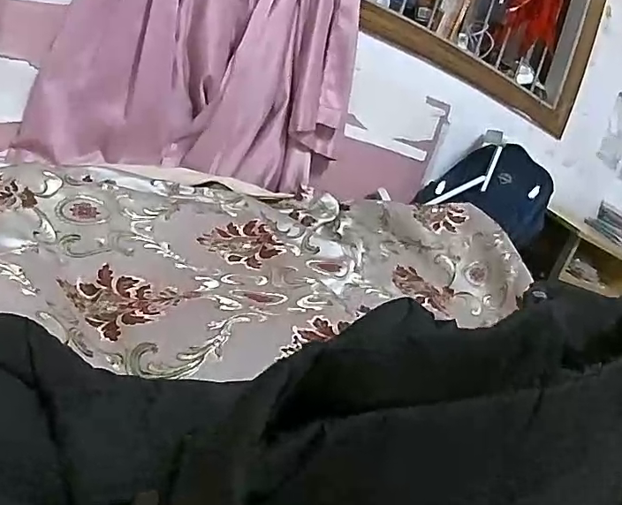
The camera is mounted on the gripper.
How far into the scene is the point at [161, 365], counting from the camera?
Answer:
522 mm
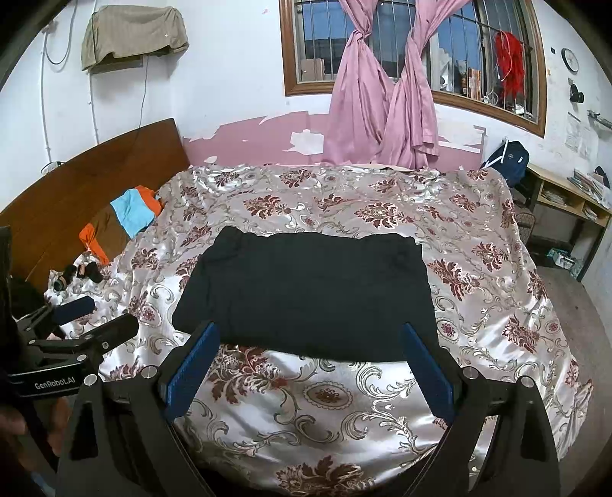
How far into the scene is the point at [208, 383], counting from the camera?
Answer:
391 mm
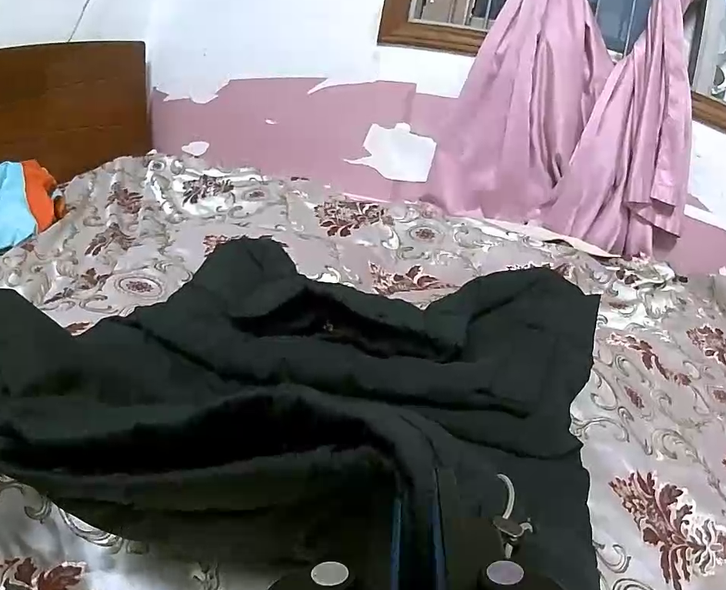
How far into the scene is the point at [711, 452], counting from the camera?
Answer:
515 mm
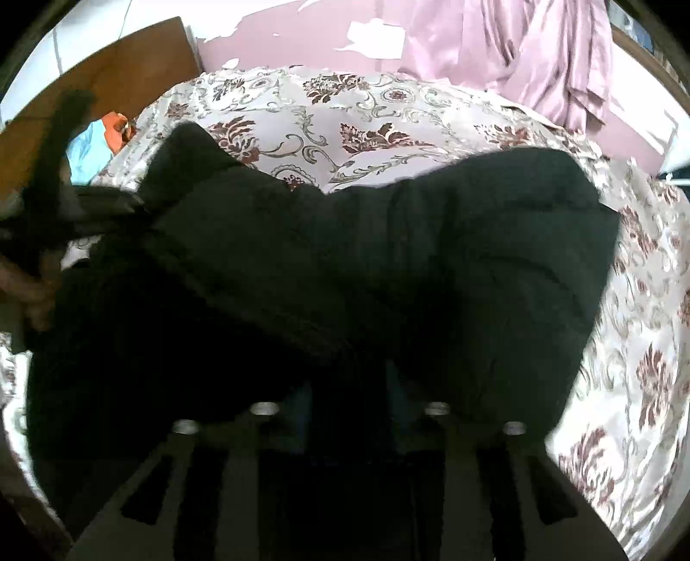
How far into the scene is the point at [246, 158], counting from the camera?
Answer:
344 mm
